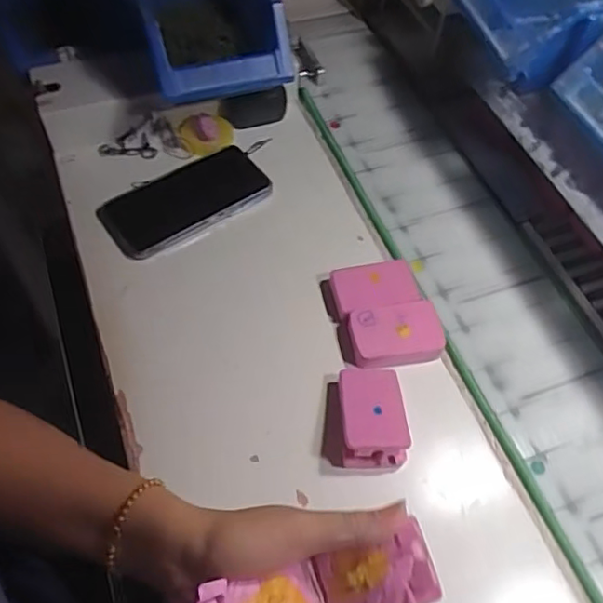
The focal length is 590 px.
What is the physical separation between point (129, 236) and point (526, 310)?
0.346m

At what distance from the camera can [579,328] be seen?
0.488 m

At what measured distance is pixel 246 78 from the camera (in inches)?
21.09

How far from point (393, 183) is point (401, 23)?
24.1 cm

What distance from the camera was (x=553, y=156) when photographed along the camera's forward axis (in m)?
0.452

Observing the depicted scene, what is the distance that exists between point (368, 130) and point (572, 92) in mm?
211

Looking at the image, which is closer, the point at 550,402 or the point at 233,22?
the point at 550,402

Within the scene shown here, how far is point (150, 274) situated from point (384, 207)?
219 millimetres

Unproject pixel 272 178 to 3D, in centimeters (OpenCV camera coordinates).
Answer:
(-2.8, -11.6, 56.5)

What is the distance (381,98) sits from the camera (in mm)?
631

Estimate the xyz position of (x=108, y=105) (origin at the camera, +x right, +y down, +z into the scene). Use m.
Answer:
(-0.183, -0.185, 0.567)

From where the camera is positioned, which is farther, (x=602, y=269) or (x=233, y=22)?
(x=233, y=22)

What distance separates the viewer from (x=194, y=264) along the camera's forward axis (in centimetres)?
52.2

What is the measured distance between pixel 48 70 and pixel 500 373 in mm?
511

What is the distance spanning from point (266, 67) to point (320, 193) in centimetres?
11.9

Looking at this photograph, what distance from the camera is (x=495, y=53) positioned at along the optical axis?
47.2cm

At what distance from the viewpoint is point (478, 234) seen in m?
0.535

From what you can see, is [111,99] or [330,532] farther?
[111,99]

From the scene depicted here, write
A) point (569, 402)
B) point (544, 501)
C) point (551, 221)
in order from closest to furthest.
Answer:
point (544, 501)
point (569, 402)
point (551, 221)

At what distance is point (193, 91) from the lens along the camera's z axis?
21.07 inches

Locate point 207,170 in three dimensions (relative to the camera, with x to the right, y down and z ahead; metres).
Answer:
(-0.090, -0.124, 0.568)

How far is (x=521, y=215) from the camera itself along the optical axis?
585mm

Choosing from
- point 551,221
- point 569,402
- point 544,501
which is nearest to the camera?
point 544,501
